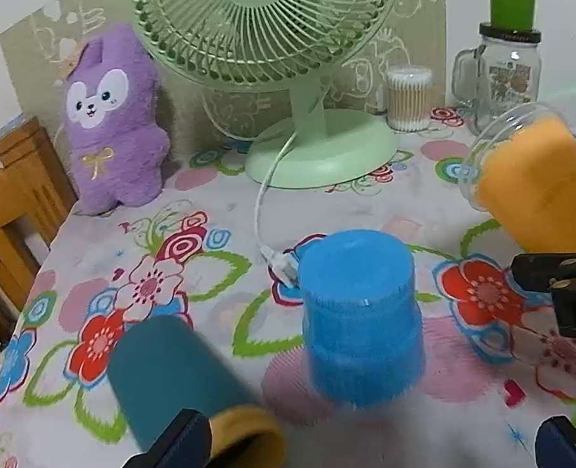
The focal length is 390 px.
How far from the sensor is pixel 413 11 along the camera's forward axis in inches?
17.55

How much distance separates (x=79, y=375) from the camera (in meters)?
0.264

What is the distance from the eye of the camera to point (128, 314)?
0.998 feet

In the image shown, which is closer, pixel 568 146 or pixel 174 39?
pixel 568 146

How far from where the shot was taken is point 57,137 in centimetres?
49.3

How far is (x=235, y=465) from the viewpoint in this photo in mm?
183

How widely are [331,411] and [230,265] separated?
159 mm

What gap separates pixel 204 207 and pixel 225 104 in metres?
0.177

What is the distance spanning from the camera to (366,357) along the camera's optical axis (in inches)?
6.74

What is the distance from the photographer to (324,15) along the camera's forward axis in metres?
0.266

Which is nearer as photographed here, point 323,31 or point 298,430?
point 298,430

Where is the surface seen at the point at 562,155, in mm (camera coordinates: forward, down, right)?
(150, -43, 126)

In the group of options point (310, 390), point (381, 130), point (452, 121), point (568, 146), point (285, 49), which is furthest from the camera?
point (452, 121)

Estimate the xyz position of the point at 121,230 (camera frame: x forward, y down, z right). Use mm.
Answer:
(414, -10, -189)

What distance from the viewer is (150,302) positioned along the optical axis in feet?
1.012

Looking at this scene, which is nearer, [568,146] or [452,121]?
[568,146]

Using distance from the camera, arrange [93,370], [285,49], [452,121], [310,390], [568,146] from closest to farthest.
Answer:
[568,146] < [310,390] < [93,370] < [285,49] < [452,121]

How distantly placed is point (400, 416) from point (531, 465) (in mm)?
77

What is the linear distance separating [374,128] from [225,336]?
11.51 inches

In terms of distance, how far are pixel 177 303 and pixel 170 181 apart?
0.753 ft

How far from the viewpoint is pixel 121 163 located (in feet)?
1.382

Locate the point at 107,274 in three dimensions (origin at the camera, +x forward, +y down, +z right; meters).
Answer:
(0.358, 0.032, -0.181)

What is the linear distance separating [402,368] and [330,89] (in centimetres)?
42.4
